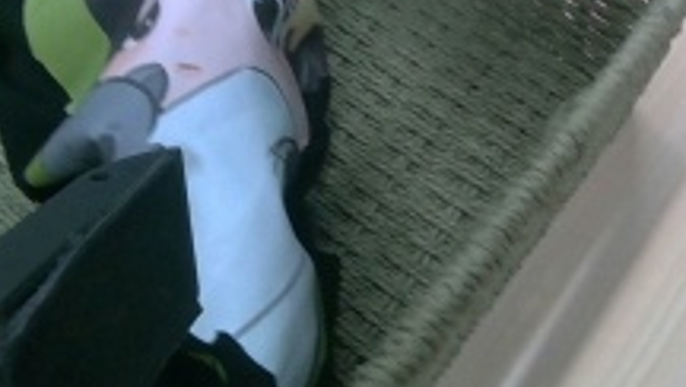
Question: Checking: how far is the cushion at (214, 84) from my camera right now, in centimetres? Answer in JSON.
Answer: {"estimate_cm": 20.1}

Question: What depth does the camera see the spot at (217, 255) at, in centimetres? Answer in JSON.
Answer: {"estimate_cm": 19.0}

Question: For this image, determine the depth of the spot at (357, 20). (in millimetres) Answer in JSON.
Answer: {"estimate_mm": 305}

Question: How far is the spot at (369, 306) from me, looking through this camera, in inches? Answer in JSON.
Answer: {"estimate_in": 10.2}

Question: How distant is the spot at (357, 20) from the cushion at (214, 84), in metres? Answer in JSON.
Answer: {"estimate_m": 0.122}

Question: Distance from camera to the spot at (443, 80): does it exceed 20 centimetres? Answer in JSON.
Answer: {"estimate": true}

